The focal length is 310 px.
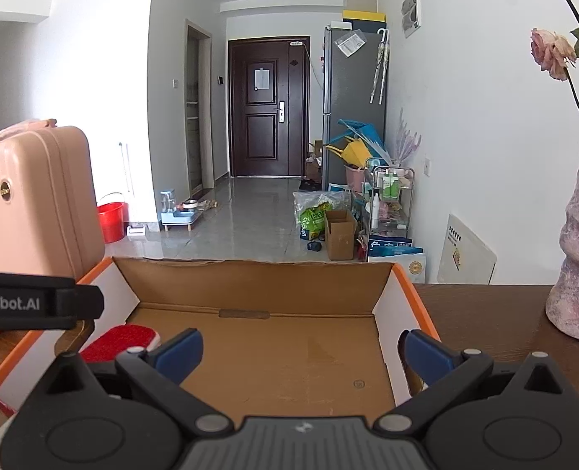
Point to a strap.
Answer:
(24,304)

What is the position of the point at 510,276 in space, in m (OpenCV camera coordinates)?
(0.654, 0.110, 0.750)

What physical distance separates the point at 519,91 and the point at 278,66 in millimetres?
3985

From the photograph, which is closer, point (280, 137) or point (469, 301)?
point (469, 301)

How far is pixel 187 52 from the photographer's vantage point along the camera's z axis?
9.866ft

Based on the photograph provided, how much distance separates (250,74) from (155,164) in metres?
2.368

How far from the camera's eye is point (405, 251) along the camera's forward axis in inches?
61.46

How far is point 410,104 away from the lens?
1829mm

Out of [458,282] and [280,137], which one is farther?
[280,137]

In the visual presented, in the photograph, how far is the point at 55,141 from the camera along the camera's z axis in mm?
300

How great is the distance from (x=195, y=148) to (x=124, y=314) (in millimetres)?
3567

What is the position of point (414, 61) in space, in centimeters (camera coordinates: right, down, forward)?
(77.7, -113.1, 166.0)

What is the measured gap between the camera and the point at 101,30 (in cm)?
196.6

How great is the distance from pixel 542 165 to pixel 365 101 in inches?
86.57

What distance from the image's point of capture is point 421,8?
1.369 metres

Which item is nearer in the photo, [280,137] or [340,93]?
[340,93]

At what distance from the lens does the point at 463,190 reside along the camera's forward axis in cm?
111.3

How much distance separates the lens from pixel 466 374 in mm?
67
